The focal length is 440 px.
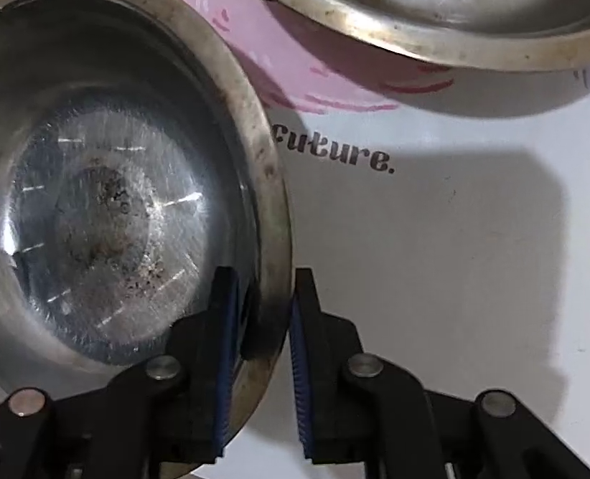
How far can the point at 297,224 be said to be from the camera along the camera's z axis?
159 millimetres

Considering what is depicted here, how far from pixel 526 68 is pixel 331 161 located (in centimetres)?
7.9

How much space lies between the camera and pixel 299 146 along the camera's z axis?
6.15 inches

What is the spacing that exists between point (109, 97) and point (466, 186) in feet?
0.460

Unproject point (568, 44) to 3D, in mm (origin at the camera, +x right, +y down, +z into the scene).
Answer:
(69, -45, 87)

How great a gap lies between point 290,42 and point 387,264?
0.291 ft

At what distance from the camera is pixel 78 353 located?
0.174 m

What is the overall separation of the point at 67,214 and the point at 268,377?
11.6 cm

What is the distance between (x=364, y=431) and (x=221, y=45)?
0.096m

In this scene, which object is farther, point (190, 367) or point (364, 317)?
point (364, 317)

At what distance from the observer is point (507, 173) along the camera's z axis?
0.142 meters

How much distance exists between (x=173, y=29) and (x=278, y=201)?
0.056m

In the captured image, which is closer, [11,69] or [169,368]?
[169,368]

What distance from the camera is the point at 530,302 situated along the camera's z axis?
14.4 cm

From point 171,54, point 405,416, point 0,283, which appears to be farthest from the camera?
point 0,283

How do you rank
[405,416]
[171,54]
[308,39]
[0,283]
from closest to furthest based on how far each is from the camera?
[405,416]
[171,54]
[308,39]
[0,283]

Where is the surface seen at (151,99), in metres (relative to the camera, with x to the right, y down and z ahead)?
(-0.053, -0.051, 0.152)

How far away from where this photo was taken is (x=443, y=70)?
0.469 ft

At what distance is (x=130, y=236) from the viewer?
16.6 centimetres

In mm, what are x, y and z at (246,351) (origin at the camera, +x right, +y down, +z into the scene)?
(-12, 30, 113)

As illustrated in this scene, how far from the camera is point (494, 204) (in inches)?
5.67

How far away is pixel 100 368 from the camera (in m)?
0.171

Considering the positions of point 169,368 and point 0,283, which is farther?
point 0,283
